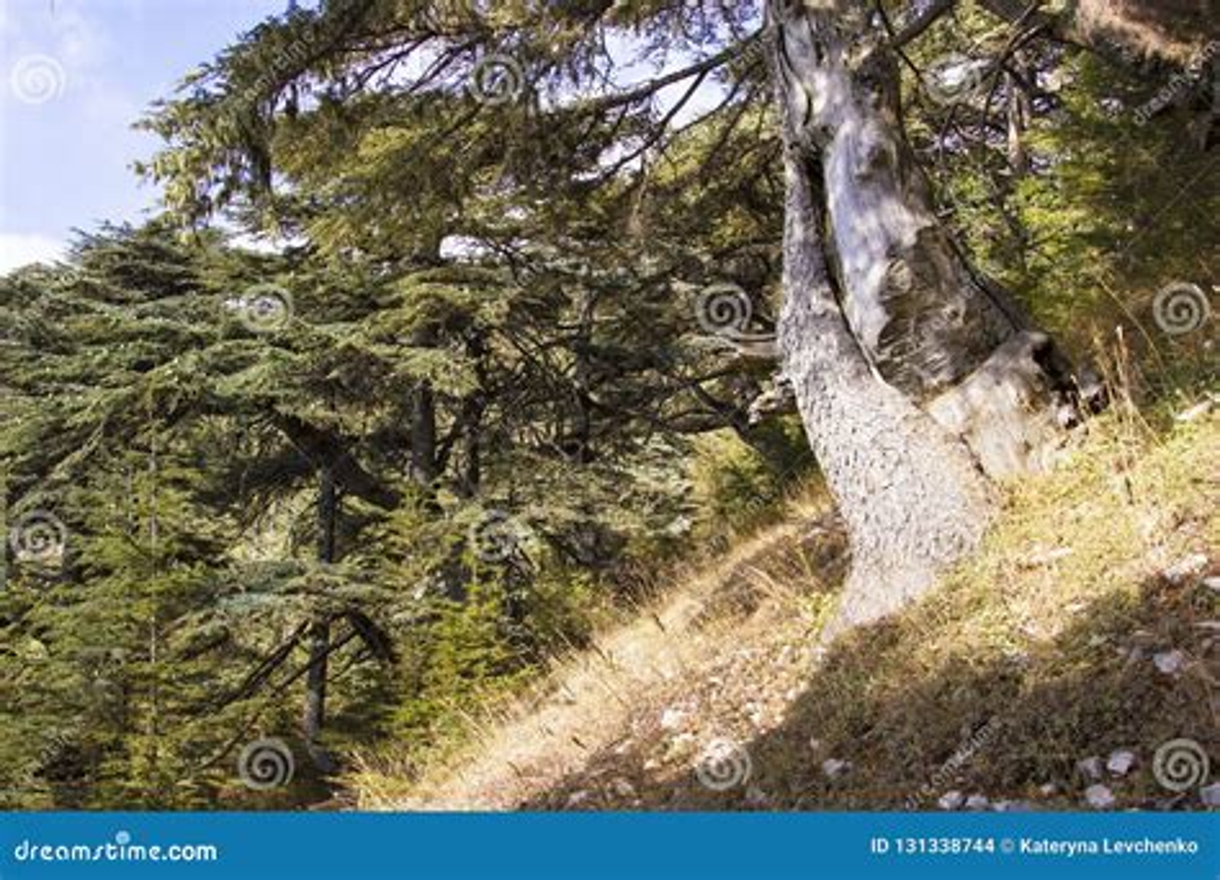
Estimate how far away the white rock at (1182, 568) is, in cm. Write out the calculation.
Edge pixels: (1163, 577), (1208, 558)
Actual size ~ 22.8 cm
Size in pixels = sqrt((1208 - 1163)**2 + (577 - 558)**2) = 49 px
Focal length ~ 930 px
Depth = focal length * actual size / size in pixels = 930 * 22.8 / 49 = 432.7 cm
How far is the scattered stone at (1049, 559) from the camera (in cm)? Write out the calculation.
Edge pixels: (1021, 566), (1072, 550)
Actual size ~ 28.9 cm
Size in pixels = sqrt((1072 - 1021)**2 + (566 - 550)**2) = 53 px
Depth = focal length * actual size / size in pixels = 930 * 28.9 / 53 = 507.1 cm
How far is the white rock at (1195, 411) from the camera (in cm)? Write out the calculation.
Edge pixels: (1175, 421), (1213, 400)
Actual size ~ 25.6 cm
Size in pixels = sqrt((1213 - 1175)**2 + (421 - 400)**2) = 43 px
Depth = focal length * actual size / size in pixels = 930 * 25.6 / 43 = 553.7 cm
